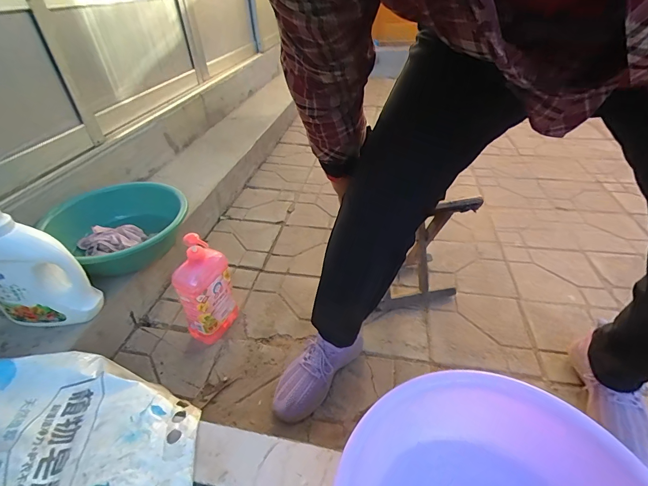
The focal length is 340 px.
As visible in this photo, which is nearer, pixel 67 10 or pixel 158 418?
pixel 158 418

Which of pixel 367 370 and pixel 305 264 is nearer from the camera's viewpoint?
pixel 367 370

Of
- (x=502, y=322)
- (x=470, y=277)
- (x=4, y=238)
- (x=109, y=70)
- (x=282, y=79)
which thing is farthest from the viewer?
(x=282, y=79)

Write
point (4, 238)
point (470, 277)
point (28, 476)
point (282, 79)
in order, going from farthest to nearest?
point (282, 79), point (470, 277), point (4, 238), point (28, 476)

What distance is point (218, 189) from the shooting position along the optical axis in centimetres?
124.4

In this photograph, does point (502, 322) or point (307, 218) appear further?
point (307, 218)

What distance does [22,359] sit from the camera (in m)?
0.633

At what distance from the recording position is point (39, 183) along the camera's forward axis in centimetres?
89.9

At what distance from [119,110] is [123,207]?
1.501 ft

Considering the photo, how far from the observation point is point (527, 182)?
152.5 centimetres

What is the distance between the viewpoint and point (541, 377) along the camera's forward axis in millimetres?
734

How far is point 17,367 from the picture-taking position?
62.0 centimetres

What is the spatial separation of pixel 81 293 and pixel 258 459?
1.738 feet

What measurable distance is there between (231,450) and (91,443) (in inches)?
8.72

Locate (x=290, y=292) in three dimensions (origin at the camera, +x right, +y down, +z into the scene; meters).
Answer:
(-0.093, 0.138, 0.950)

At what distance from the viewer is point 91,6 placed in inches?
44.23

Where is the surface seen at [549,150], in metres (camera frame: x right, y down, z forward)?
(1.083, -0.446, 1.643)

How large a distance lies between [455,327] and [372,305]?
337 millimetres

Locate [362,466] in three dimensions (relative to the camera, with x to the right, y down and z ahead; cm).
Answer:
(4.5, 26.0, 39.7)

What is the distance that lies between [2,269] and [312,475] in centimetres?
64.4

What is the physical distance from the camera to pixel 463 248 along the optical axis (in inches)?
43.43

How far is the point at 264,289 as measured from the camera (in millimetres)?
977

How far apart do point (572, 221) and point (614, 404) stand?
2.639 ft
